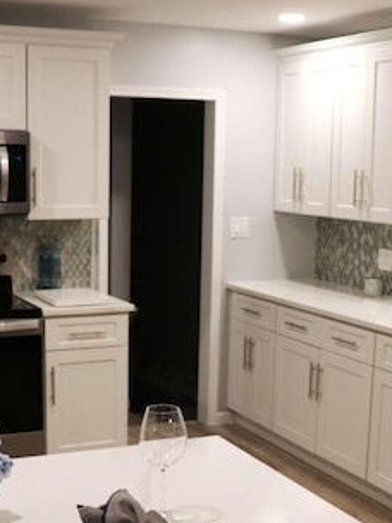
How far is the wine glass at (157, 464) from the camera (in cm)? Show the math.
Edges: (168, 403), (150, 509)
Physical size ~ 20.8 cm
Size in the image = sqrt((168 - 150)**2 + (509 - 403)**2) = 108 px
Focal length ~ 910 px
Distance = focal length * physical size / size in the image = 910 * 20.8 / 108 = 175.3 cm
